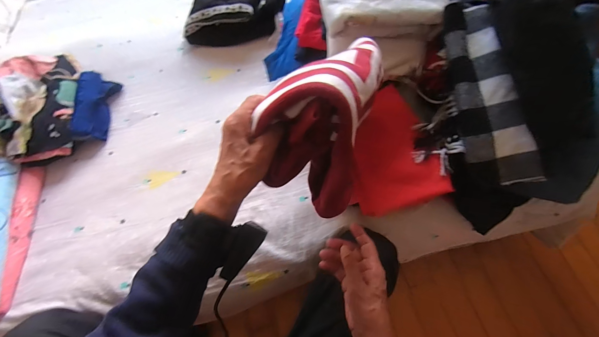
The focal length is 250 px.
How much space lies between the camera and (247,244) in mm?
312

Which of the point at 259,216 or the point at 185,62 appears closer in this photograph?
the point at 259,216

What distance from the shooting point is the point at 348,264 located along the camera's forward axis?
0.386 m

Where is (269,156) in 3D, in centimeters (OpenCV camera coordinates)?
(-3.6, -1.4, 30.6)

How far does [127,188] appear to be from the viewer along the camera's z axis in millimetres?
623

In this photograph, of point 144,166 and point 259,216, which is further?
point 144,166

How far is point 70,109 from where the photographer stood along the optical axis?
2.161 feet

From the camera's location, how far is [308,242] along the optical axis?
1.788 feet

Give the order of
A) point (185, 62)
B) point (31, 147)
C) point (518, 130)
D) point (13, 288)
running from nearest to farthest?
1. point (518, 130)
2. point (13, 288)
3. point (31, 147)
4. point (185, 62)

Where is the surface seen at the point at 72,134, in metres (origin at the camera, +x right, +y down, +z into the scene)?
(-0.578, -0.088, 0.647)

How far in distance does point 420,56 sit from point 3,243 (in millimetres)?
954

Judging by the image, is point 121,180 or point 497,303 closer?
point 121,180

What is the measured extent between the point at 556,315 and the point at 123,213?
1.273 m

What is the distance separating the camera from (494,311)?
2.643 feet

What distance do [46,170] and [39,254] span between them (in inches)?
8.38

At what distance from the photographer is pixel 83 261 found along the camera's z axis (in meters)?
0.544

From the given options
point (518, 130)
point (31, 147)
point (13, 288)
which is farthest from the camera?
point (31, 147)

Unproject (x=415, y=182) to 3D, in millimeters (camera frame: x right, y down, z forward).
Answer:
(213, 27, 467)

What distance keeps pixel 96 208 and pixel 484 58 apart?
86.8cm

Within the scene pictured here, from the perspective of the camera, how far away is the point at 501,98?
42.9 cm

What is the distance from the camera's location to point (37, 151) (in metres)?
0.616

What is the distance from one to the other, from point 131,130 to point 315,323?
0.668 meters

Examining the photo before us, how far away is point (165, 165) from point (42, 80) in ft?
1.327
